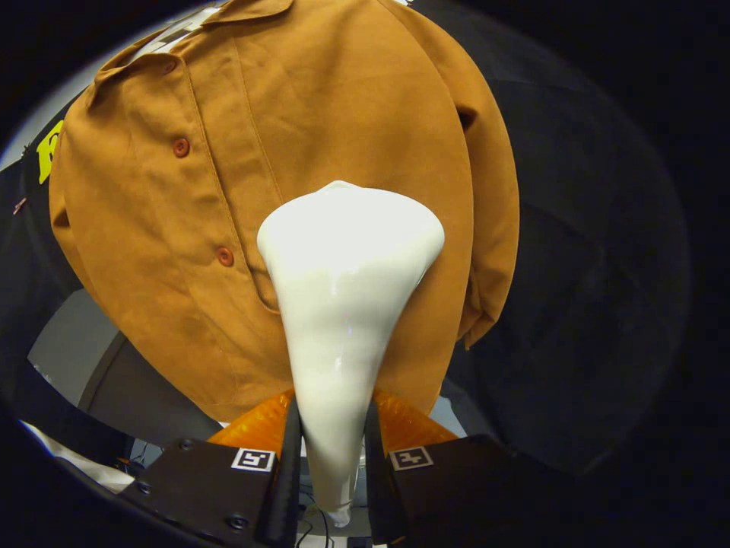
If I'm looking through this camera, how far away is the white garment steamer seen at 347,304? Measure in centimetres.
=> About 11.4cm from the camera.
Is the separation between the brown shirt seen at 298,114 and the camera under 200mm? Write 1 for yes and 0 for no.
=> 1
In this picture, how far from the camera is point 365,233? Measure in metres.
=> I'd say 0.123m.
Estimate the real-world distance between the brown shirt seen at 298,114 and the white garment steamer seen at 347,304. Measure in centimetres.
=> Best guess: 12.1cm.
